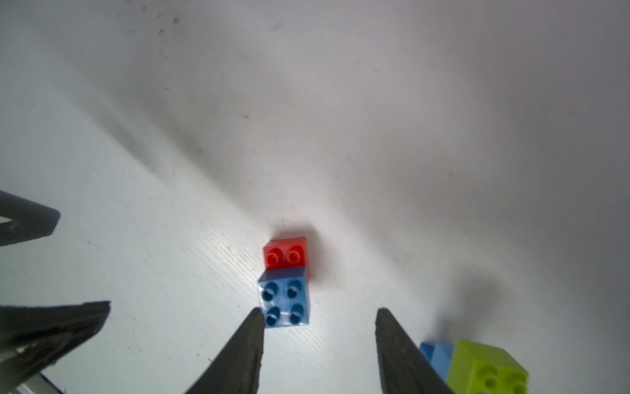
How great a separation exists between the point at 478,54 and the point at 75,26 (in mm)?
314

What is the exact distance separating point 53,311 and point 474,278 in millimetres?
246

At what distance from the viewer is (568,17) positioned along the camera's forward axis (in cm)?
16.6

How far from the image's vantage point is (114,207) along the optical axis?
0.182 m

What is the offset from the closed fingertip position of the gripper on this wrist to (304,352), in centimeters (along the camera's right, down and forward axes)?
(-0.9, 7.4, 9.3)

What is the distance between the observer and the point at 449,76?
0.169 meters

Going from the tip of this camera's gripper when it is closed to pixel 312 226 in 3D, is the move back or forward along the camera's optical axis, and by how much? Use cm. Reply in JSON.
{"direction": "forward", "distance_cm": 8.3}

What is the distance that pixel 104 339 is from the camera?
191mm

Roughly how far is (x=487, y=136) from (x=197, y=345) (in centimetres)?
28.7

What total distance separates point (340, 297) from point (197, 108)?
183 millimetres

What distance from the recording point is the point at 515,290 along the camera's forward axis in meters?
0.178

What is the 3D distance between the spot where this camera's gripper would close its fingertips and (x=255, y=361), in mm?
27

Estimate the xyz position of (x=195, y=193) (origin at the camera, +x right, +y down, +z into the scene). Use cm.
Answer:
(-9.6, -0.2, 17.9)

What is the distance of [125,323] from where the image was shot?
0.189m

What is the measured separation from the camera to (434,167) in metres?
0.173

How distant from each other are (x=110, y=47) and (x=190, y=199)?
127mm

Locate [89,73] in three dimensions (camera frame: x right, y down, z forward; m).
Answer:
(-0.179, -0.091, 0.175)

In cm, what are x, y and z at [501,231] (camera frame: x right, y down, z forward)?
(14.9, 2.6, 17.5)

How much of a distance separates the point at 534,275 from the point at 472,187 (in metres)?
0.084

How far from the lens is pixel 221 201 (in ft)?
0.588

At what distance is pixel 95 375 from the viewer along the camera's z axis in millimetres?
194

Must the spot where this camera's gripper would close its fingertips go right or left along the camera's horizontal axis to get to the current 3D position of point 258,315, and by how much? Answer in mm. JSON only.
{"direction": "left", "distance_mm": 23}
